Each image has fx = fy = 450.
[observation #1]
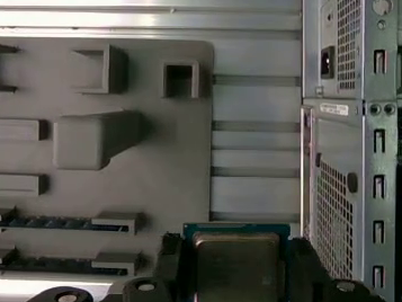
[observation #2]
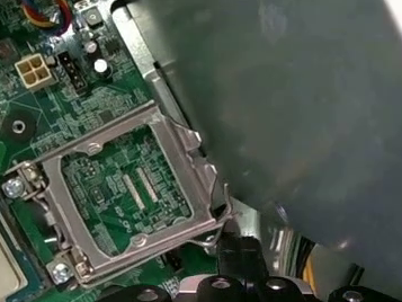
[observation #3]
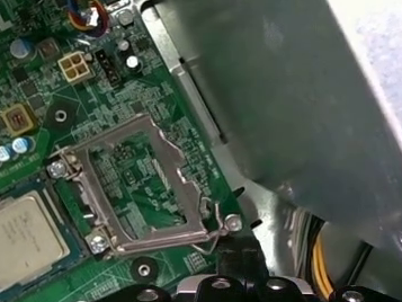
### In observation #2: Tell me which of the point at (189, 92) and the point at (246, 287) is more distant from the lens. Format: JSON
{"estimate": "point at (189, 92)"}

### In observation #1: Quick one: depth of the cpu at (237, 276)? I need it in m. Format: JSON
{"estimate_m": 0.157}

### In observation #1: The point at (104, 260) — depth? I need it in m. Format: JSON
{"estimate_m": 0.378}

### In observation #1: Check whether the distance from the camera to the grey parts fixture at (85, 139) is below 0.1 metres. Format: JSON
{"estimate": false}

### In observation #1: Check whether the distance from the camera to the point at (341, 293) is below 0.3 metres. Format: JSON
{"estimate": true}

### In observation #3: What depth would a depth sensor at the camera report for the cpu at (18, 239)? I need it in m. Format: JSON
{"estimate_m": 0.186}

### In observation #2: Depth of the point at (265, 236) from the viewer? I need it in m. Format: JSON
{"estimate_m": 0.196}

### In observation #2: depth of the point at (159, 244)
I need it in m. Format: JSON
{"estimate_m": 0.179}

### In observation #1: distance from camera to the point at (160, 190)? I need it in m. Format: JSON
{"estimate_m": 0.391}

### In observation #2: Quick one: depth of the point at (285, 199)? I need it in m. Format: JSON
{"estimate_m": 0.109}

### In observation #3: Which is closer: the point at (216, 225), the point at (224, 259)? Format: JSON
{"estimate": "point at (224, 259)"}

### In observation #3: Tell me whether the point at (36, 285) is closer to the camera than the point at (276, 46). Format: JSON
{"estimate": false}

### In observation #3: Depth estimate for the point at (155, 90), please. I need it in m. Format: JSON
{"estimate_m": 0.196}

